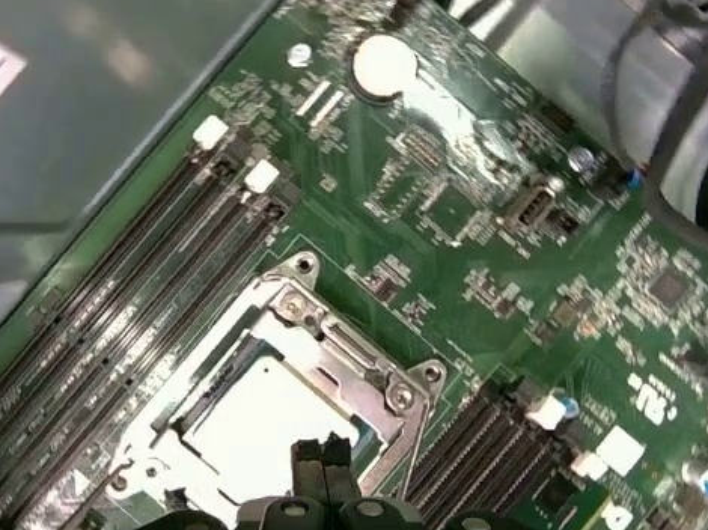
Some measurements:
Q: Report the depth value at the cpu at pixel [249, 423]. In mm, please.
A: 189 millimetres
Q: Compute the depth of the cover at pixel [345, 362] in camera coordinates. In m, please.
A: 0.192 metres
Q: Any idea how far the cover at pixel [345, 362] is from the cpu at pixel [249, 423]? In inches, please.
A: 1.4 inches
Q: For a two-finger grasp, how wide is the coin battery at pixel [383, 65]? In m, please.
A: 0.021 metres
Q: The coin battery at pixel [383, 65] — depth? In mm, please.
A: 194 millimetres
